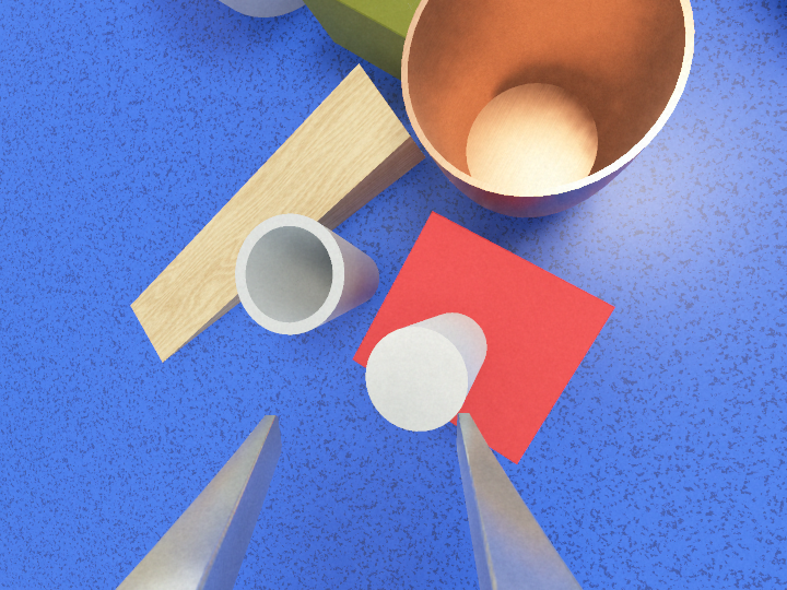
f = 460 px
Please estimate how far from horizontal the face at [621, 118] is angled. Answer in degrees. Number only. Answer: 82
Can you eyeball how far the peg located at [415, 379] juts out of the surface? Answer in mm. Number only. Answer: 66
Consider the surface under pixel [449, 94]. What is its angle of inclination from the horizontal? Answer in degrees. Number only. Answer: 84
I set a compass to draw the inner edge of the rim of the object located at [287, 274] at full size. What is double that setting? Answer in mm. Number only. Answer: 39
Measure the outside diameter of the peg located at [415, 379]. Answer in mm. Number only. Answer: 26
